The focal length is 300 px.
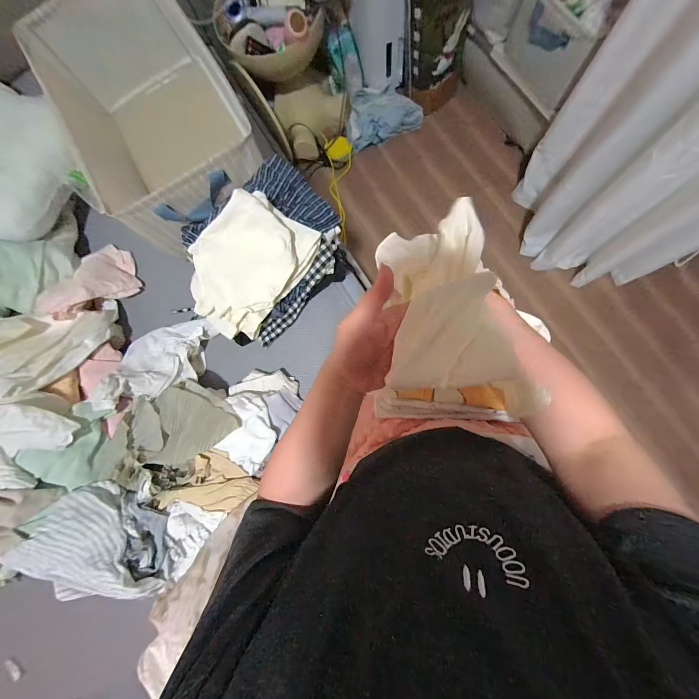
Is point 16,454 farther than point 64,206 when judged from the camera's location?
No

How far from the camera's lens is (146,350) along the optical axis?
2.054ft

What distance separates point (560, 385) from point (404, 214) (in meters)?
1.051

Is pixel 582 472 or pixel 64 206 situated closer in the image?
pixel 582 472

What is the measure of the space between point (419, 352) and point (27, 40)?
0.943 metres

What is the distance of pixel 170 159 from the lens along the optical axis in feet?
2.609

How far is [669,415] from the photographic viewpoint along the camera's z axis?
37.44 inches

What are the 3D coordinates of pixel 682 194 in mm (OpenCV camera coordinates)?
(747, -347, 670)

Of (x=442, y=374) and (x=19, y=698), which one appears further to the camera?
(x=19, y=698)

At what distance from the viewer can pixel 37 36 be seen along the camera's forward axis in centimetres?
57.6

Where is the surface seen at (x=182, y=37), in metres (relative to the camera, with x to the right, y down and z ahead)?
(-0.386, -0.721, 0.692)

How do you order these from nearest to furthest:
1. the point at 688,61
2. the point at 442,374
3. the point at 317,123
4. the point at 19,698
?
1. the point at 442,374
2. the point at 688,61
3. the point at 19,698
4. the point at 317,123

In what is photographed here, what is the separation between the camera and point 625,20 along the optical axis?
1.952 ft

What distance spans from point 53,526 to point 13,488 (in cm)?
8.8

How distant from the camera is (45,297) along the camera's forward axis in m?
0.592

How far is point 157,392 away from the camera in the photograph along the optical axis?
59.5 centimetres

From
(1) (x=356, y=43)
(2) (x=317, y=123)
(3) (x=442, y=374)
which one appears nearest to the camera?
(3) (x=442, y=374)

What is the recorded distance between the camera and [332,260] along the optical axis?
59.0 cm

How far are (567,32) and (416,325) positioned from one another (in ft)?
3.491

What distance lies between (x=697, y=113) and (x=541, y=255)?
21.31 inches

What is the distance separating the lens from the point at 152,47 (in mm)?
695

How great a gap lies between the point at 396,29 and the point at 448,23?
0.201m

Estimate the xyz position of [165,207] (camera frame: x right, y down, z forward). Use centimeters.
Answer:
(-31.9, -24.5, 51.7)
